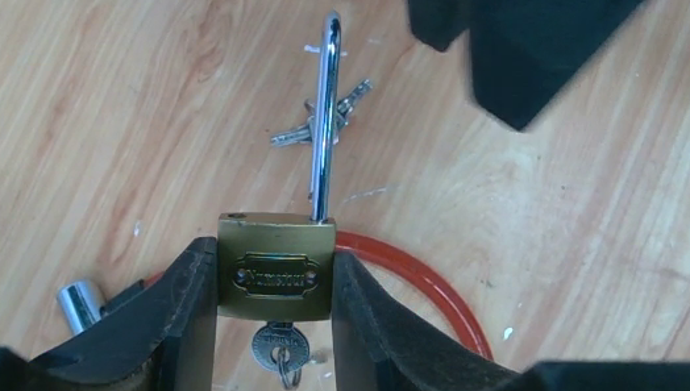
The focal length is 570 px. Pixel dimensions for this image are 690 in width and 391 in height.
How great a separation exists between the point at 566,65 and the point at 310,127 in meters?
0.245

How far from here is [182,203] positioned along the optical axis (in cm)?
33.6

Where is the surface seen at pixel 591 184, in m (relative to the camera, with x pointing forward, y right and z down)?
(0.312, 0.127, -0.006)

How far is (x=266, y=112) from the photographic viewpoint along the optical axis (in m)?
0.338

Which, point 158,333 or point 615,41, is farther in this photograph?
point 615,41

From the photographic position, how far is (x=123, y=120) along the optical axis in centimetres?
34.9

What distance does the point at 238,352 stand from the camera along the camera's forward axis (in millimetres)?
318

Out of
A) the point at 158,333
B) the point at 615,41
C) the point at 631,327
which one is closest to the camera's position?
the point at 158,333

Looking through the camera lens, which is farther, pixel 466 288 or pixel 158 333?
pixel 466 288

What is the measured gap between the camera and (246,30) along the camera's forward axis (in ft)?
1.142

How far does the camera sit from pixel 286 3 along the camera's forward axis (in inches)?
13.69

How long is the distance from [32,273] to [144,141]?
0.110m

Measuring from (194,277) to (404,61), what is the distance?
9.75 inches

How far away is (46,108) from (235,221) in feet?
0.934

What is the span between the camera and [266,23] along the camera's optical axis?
1.140 feet

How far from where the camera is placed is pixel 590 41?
3.56 inches

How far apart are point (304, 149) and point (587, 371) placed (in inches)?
11.86

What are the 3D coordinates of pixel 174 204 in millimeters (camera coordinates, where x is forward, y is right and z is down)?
(336, -104, 6)

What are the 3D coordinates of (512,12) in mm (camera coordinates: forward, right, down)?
(88, 25, -27)

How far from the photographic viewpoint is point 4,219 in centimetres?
34.7

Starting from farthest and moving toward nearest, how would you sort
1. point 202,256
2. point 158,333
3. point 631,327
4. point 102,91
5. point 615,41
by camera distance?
point 102,91 → point 615,41 → point 631,327 → point 202,256 → point 158,333

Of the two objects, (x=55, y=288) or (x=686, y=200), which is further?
(x=55, y=288)

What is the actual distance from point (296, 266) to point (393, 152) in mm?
194
